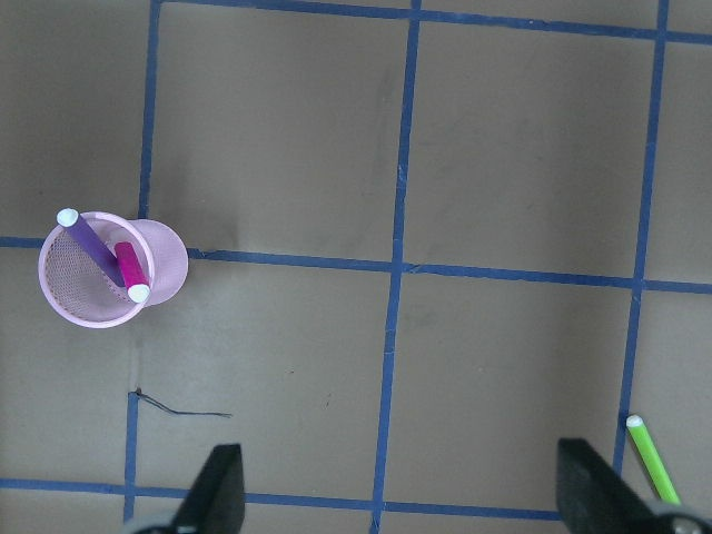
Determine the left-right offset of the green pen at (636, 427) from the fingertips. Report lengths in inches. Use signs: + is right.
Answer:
10.2
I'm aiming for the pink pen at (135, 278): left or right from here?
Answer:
left
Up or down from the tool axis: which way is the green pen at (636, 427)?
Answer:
down
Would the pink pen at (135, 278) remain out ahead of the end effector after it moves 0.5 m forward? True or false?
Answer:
False.
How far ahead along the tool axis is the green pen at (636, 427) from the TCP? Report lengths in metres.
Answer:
0.333
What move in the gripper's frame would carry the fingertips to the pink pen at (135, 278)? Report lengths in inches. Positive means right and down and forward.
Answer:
(-7.2, -0.9, 9.5)
